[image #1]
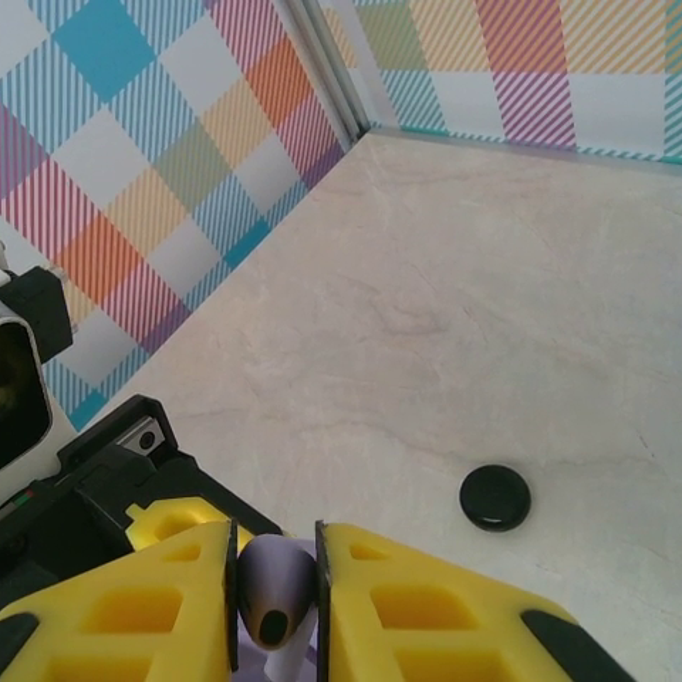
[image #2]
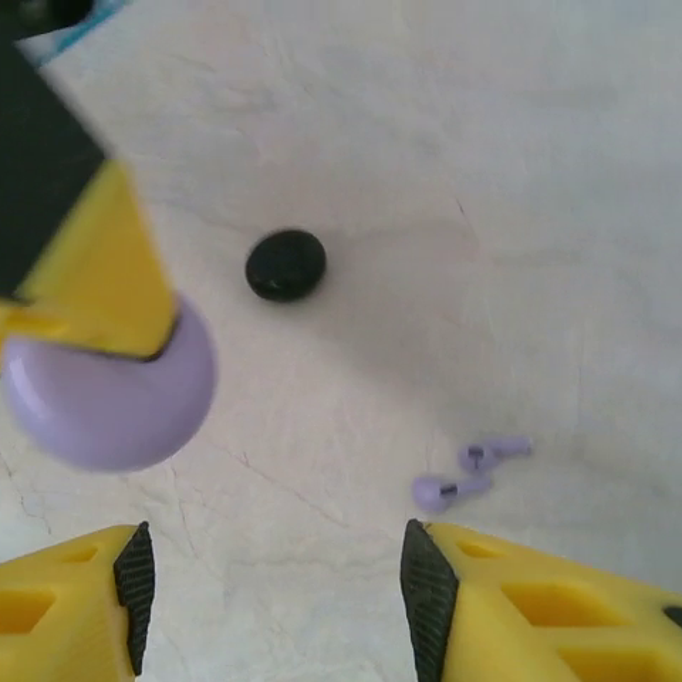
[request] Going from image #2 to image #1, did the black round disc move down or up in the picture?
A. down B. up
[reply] A
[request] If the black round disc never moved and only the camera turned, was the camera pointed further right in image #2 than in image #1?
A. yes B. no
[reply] A
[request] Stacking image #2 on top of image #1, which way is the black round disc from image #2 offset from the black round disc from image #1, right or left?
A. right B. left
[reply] B
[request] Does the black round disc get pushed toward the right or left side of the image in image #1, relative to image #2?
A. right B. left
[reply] A
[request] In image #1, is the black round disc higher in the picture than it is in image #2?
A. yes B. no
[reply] B
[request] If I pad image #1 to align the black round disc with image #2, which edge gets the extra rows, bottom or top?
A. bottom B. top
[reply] A
